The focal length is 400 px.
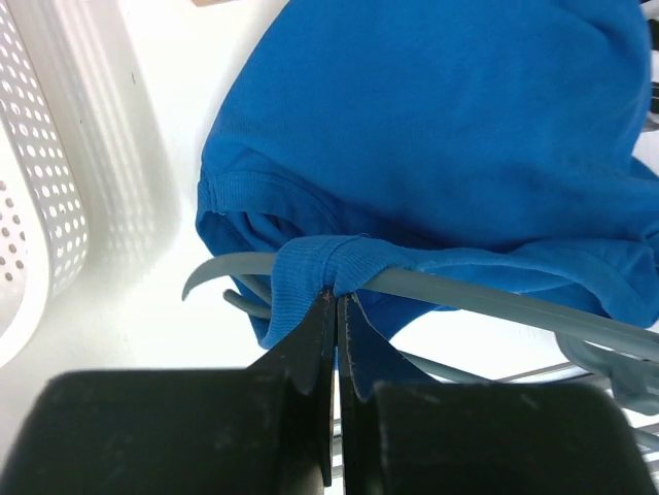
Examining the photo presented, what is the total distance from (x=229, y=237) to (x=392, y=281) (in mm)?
150

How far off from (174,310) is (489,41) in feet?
0.864

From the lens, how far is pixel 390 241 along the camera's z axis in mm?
260

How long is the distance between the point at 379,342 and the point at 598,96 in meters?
0.207

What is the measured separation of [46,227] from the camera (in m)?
0.199

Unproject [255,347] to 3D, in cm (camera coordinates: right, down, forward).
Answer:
(-5.9, 7.3, 29.9)

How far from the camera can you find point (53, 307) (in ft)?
0.952

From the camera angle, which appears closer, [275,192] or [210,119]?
[275,192]

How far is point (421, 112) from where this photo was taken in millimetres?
223

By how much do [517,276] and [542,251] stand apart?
0.82 inches

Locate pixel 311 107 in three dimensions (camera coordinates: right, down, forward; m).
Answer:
(-0.014, -0.082, 0.234)

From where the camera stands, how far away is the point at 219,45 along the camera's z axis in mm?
264

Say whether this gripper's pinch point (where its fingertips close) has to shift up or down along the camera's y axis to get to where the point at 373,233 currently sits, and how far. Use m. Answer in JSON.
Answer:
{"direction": "up", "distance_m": 0.029}

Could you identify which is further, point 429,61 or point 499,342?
point 499,342

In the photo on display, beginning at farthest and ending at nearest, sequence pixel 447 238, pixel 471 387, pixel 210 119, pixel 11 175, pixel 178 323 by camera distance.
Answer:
pixel 178 323, pixel 210 119, pixel 447 238, pixel 11 175, pixel 471 387

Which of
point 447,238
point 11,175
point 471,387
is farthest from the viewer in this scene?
point 447,238

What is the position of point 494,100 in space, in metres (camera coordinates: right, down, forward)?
(0.085, -0.078, 0.212)

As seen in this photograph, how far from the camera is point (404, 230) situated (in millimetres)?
255

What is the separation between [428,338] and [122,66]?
286 mm

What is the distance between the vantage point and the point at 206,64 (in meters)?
0.265

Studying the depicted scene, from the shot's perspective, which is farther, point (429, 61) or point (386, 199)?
point (386, 199)

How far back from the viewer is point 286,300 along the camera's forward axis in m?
0.157

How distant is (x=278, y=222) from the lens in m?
0.266

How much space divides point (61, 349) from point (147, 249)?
0.337 ft

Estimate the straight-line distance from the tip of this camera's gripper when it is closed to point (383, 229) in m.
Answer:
0.117

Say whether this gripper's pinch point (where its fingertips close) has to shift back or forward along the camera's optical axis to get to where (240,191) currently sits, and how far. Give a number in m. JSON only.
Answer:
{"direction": "forward", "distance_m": 0.096}

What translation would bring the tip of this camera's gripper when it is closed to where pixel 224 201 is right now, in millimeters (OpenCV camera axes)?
(-68, -48, 96)
